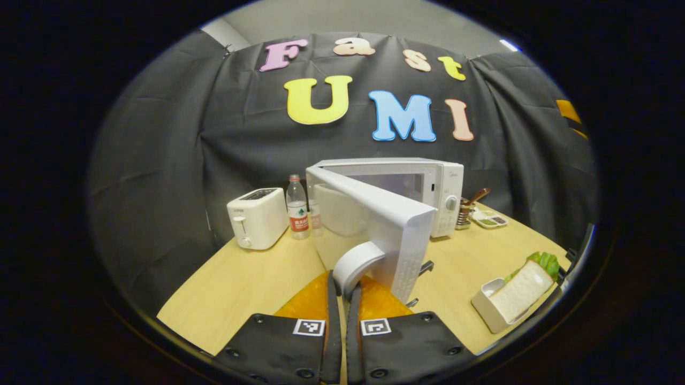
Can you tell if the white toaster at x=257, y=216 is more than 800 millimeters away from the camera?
no
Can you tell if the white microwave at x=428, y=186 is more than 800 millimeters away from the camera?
no
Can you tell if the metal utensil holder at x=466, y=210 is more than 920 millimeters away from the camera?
no
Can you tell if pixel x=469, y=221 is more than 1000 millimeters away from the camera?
no
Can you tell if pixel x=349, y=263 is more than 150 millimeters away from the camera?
no
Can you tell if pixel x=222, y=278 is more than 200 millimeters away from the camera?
yes
